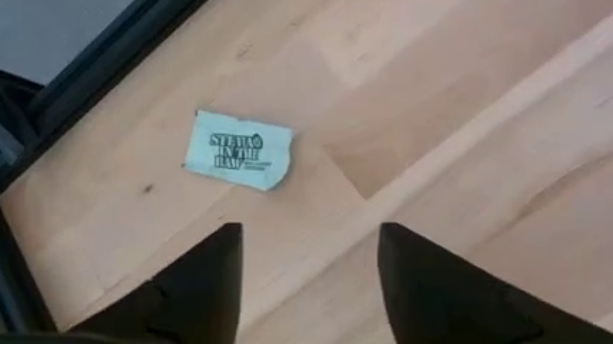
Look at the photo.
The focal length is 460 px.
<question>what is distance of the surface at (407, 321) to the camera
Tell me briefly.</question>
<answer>Roughly 0.091 m.</answer>
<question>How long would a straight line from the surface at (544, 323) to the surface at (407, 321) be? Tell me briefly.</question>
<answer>My estimate is 0.030 m.</answer>
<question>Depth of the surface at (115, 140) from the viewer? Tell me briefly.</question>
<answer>0.251 m, roughly.</answer>
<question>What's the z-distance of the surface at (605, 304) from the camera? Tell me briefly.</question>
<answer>Looks like 0.197 m.</answer>
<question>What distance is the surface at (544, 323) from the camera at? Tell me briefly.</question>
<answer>Maybe 0.064 m.</answer>
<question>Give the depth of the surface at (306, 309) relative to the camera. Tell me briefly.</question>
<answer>Close to 0.220 m.</answer>
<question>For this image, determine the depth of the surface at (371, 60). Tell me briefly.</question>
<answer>0.227 m or so.</answer>
